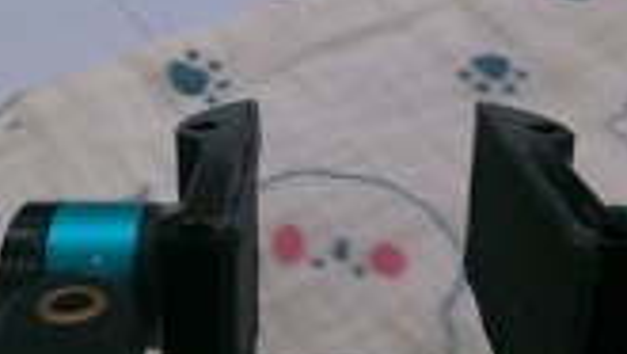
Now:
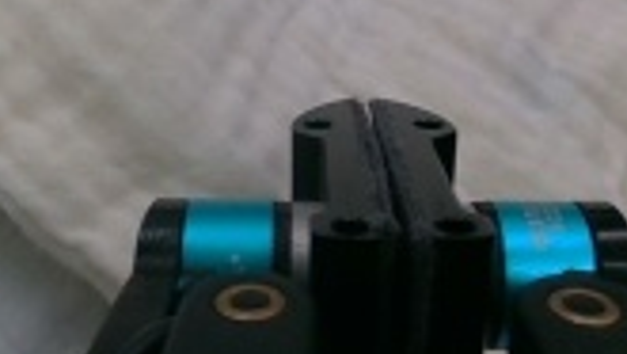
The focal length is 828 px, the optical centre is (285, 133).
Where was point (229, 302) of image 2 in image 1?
on the gripper
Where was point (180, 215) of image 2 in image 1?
on the gripper
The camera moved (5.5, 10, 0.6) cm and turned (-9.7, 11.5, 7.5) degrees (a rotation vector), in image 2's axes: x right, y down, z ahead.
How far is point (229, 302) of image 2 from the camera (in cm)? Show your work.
Match in image 1: it moves with the camera, so can't triangulate
Depth ≈ 7.2 cm
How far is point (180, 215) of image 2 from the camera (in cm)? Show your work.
Match in image 1: it moves with the camera, so can't triangulate
Depth ≈ 8.5 cm
